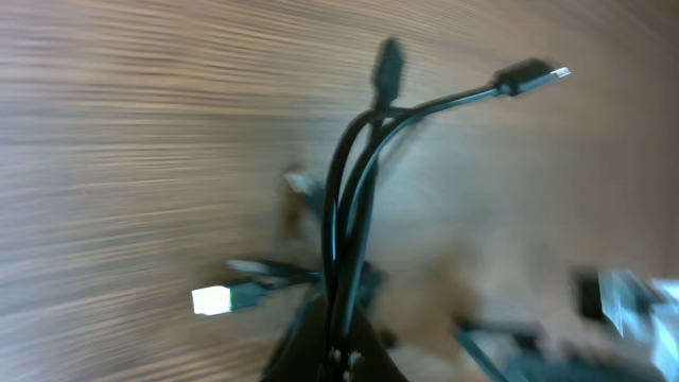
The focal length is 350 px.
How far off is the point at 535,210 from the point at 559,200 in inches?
2.25

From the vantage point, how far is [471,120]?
0.933ft

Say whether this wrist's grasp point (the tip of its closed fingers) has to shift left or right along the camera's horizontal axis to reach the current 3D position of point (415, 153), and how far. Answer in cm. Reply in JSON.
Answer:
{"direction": "right", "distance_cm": 5.6}

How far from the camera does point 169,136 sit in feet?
0.521

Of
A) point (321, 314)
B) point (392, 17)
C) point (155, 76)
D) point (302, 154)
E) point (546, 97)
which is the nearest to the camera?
point (321, 314)

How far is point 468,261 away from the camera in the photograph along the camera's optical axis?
12.15 inches

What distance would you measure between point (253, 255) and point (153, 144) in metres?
0.076

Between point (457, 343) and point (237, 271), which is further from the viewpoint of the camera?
point (457, 343)

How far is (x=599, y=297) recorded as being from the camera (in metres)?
0.247

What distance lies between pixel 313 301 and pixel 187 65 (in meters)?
0.151

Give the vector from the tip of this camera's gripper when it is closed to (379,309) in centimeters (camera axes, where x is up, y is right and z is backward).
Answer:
(-5.2, 3.0, -15.7)

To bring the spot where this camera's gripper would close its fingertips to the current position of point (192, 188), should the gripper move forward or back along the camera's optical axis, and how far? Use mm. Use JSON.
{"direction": "forward", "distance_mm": 72}

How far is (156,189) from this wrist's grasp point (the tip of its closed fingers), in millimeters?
111

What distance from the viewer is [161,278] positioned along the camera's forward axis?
16.5 centimetres

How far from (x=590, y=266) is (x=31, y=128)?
1.985ft

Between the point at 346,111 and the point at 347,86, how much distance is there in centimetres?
1.5

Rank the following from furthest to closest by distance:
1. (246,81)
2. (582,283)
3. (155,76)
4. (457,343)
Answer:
(457,343) → (582,283) → (246,81) → (155,76)

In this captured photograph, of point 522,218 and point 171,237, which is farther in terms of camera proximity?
point 522,218

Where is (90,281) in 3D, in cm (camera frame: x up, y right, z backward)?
(-3.9, -10.9, -14.9)

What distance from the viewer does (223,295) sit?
0.184 meters

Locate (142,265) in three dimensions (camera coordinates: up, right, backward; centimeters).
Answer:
(-3.4, -9.2, -15.9)

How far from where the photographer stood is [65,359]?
0.483 ft

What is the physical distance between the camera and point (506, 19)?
0.961 ft

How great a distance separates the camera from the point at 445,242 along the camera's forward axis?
0.286 meters

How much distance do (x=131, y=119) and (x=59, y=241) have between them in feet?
0.191

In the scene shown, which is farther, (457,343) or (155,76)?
(457,343)

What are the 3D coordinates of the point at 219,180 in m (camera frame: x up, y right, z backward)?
(0.006, -0.061, -0.174)
